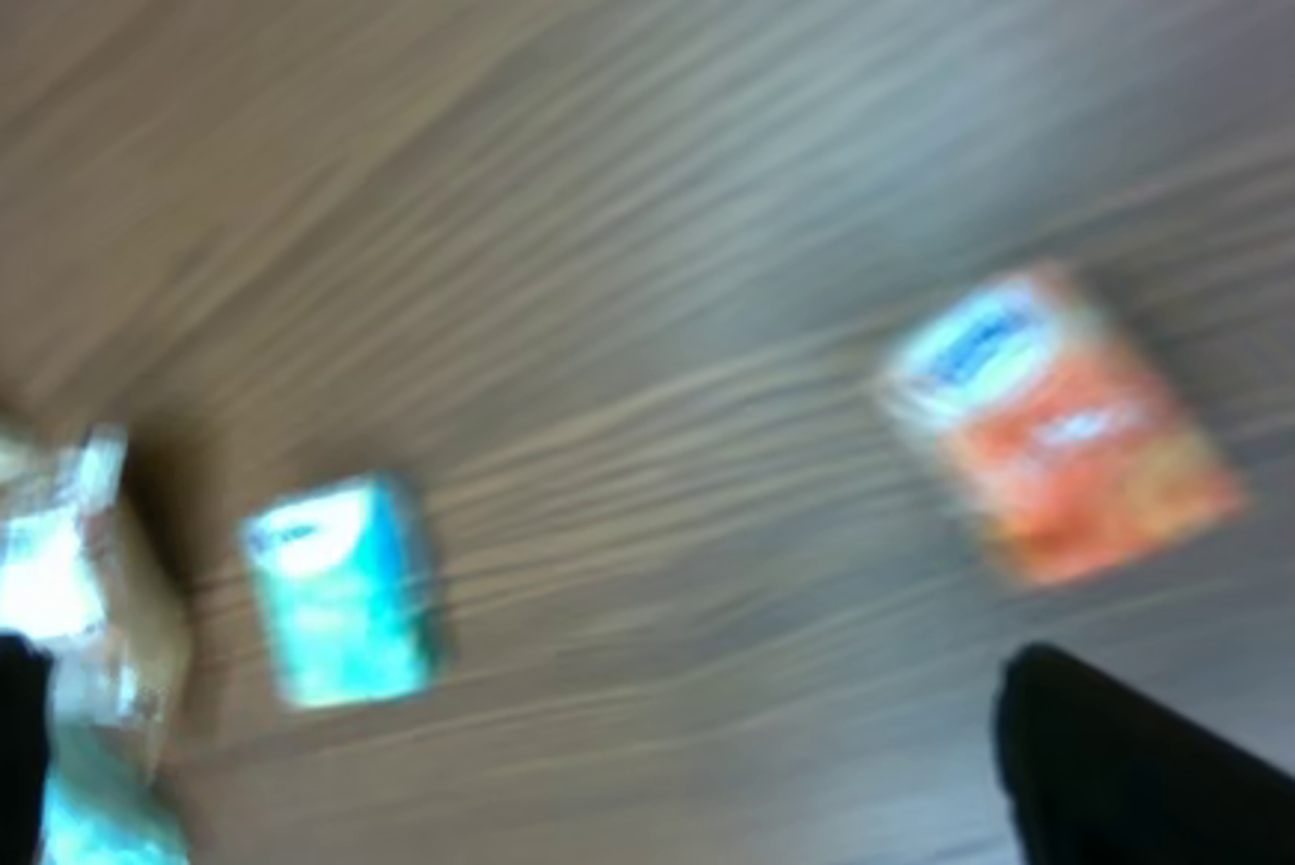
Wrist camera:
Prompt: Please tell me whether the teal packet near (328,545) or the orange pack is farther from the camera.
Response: teal packet

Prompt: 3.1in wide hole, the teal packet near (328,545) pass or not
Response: Yes.

